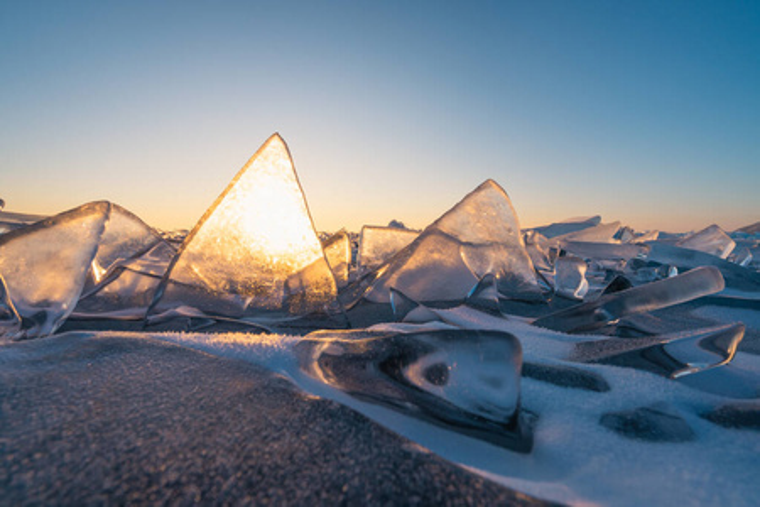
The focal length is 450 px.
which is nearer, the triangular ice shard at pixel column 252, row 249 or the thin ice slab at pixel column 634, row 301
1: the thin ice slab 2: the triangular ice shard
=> 1: the thin ice slab
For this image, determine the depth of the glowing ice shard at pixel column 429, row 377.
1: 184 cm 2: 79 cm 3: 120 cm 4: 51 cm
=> 2: 79 cm
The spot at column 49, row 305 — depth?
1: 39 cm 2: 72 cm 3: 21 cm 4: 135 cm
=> 4: 135 cm
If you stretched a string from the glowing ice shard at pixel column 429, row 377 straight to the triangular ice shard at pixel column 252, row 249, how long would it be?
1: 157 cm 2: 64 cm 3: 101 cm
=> 3: 101 cm
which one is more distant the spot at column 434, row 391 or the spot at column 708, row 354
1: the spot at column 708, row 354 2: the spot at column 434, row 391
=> 1: the spot at column 708, row 354
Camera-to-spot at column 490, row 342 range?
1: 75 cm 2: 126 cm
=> 1: 75 cm
